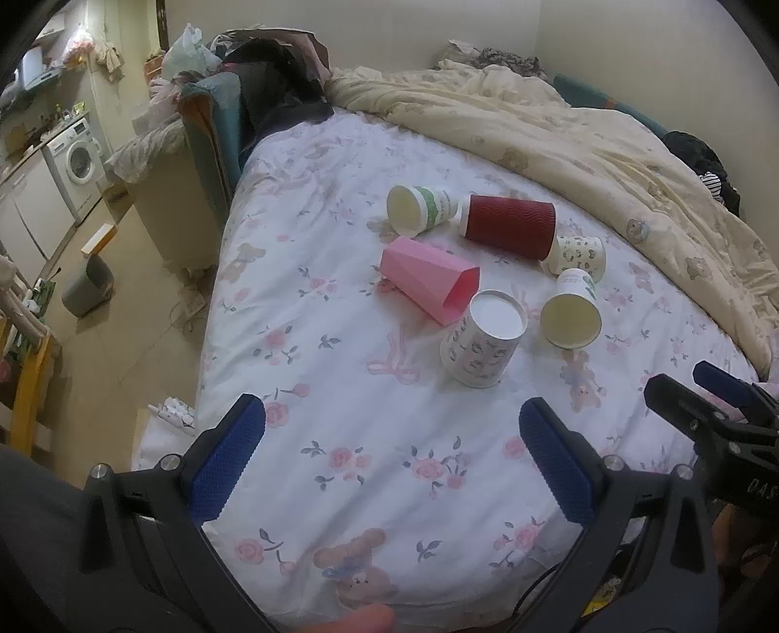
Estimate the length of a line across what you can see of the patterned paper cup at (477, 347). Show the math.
Real span: about 9.2 cm
Opposite edges: (459, 382), (506, 293)
Span in the image = sqrt((506 - 459)^2 + (382 - 293)^2) = 101 px
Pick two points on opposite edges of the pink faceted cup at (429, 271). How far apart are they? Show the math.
Real span: about 6.0 cm
Opposite edges: (411, 300), (443, 250)
Span in the image = sqrt((443 - 411)^2 + (300 - 250)^2) = 59 px
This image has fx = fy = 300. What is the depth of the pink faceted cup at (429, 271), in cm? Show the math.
Depth = focal length * real span / span in the image = 300 * 6.0 / 59 = 30.5 cm
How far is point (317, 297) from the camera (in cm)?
32.0
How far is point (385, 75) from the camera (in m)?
1.017
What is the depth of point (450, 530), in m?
0.177
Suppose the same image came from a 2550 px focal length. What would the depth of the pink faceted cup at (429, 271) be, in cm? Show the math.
Depth = focal length * real span / span in the image = 2550 * 6.0 / 59 = 259.3 cm
